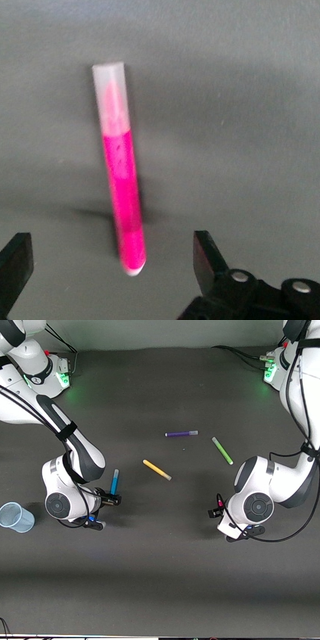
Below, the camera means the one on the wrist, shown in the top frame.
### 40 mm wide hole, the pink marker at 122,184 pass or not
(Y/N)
Y

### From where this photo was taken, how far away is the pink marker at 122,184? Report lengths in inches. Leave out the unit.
6.7

